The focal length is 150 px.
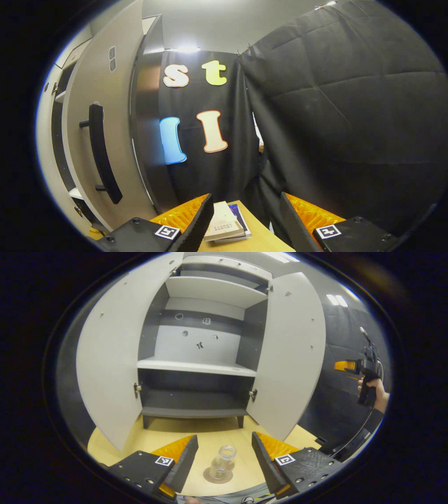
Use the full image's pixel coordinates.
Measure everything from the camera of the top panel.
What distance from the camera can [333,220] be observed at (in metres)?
0.06

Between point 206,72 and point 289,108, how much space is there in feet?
2.40

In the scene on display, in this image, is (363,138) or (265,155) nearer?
(363,138)

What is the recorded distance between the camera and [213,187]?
88.4cm

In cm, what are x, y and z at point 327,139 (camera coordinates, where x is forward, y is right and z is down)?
(49.6, 45.4, 6.0)

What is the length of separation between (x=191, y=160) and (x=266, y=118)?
58.4 cm

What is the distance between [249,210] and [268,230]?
518 millimetres

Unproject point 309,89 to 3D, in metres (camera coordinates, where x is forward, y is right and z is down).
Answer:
(0.568, 0.400, -0.210)

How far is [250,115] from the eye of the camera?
108.0 centimetres

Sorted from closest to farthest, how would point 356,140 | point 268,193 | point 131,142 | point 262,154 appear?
point 131,142
point 356,140
point 268,193
point 262,154

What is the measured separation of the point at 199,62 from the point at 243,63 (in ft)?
1.27

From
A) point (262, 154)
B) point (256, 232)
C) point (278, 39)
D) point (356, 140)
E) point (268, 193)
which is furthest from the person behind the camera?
point (262, 154)

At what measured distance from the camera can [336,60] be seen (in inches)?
15.97

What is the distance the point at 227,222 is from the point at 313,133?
609 mm

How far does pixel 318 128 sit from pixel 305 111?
124mm

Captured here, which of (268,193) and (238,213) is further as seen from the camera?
(268,193)

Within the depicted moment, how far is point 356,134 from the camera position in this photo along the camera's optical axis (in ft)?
1.20

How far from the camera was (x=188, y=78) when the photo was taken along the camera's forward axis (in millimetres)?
989

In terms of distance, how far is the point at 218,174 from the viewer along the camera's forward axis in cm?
91.8

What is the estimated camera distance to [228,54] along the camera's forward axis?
1.21 m

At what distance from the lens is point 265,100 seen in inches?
36.10

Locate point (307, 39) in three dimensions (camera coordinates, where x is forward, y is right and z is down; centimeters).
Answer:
(51.7, 40.9, -54.5)

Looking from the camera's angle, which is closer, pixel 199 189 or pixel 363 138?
pixel 363 138
